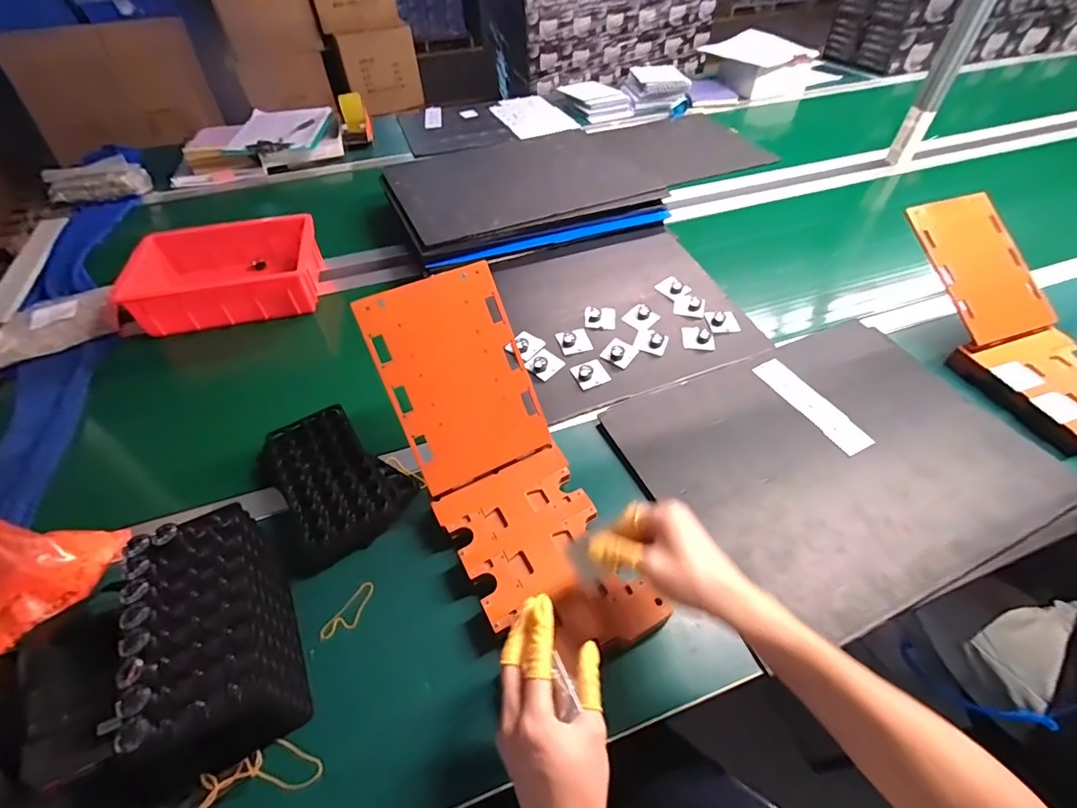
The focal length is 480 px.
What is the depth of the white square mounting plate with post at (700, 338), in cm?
78.2
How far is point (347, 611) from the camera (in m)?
0.520
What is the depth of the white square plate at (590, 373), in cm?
72.9
